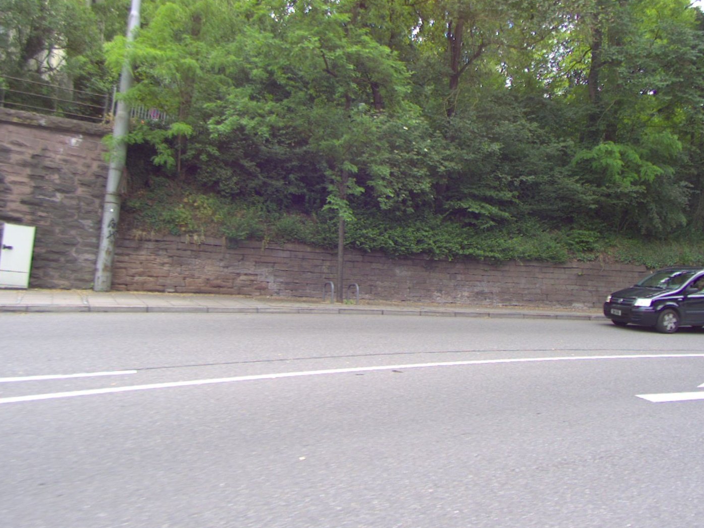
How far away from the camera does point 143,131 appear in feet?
42.0

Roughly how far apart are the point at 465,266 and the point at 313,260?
5.24 meters

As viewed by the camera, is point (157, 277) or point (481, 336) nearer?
point (481, 336)

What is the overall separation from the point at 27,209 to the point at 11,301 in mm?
4182

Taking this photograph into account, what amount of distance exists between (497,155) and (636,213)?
6.55 m

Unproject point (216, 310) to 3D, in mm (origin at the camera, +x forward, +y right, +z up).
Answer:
(9708, -2686, -881)

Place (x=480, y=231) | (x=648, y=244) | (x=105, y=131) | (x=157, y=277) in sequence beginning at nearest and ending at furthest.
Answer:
(x=105, y=131) → (x=157, y=277) → (x=480, y=231) → (x=648, y=244)

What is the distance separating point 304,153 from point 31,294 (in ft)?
28.5

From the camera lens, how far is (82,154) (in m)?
12.2

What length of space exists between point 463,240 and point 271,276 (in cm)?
653

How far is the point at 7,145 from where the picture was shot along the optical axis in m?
11.3

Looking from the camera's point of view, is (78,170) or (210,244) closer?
(78,170)

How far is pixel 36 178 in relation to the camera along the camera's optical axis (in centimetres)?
1152

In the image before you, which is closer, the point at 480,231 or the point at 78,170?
the point at 78,170

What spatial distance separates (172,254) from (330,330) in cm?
674

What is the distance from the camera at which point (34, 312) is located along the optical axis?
25.7 ft

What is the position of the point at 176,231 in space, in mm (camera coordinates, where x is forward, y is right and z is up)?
(13211, -4759, 856)

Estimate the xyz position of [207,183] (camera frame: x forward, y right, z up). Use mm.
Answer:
(14774, -4396, 2328)

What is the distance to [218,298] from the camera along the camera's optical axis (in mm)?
10749

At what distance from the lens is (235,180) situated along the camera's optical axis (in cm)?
1464

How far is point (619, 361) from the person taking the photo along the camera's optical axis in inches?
290

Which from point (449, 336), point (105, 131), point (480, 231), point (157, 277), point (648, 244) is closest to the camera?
point (449, 336)

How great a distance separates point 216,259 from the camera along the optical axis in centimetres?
1371
